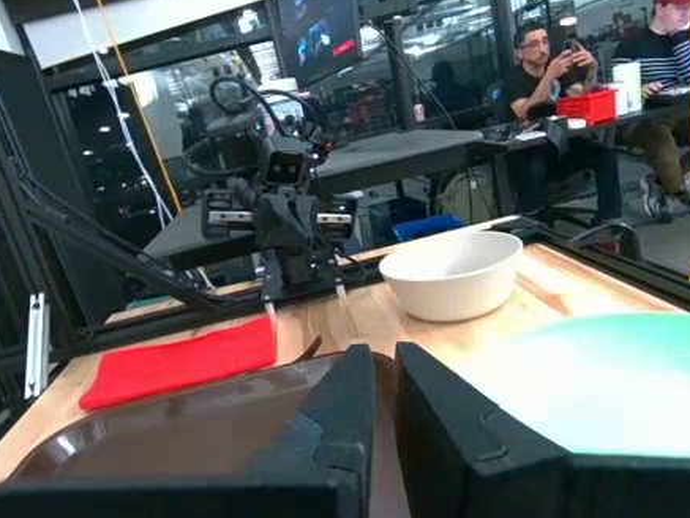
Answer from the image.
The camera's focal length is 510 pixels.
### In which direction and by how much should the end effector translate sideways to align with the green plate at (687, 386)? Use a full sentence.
To be in line with the green plate, the fingertips should slide 258 mm right.

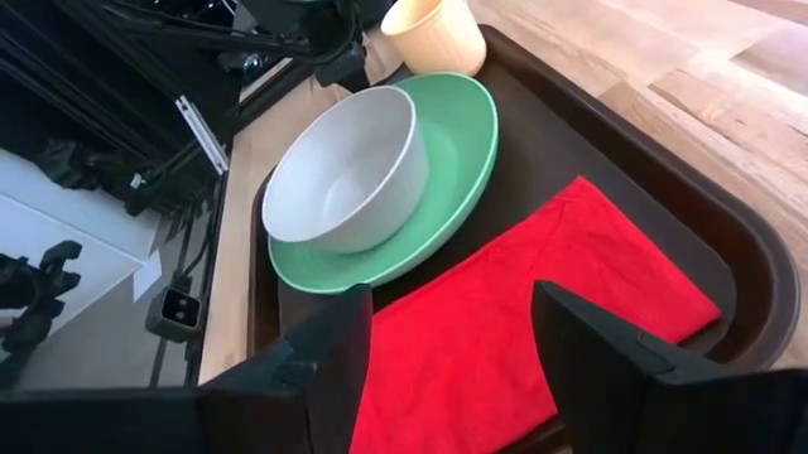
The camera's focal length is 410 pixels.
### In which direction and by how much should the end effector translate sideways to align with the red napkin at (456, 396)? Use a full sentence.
To be in line with the red napkin, the fingertips should slide 17 mm right.

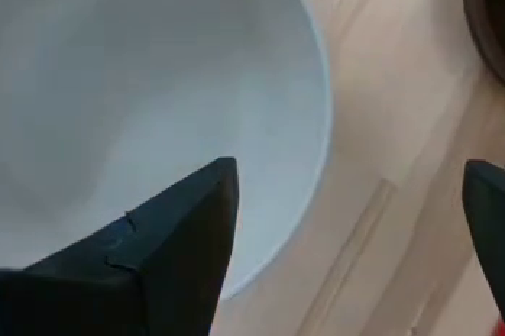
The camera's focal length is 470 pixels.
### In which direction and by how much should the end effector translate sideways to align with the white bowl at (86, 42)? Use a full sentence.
To be in line with the white bowl, the fingertips should slide 122 mm left.

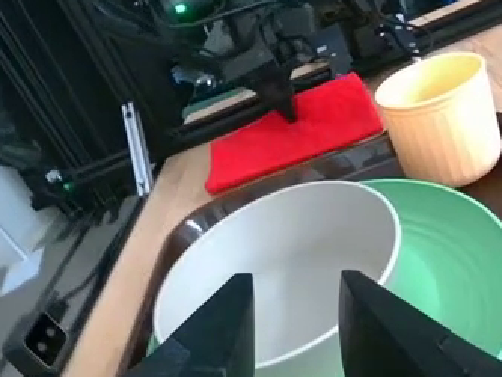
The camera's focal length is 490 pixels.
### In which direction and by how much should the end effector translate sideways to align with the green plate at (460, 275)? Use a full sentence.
To be in line with the green plate at (460, 275), the fingertips should slide 128 mm right.

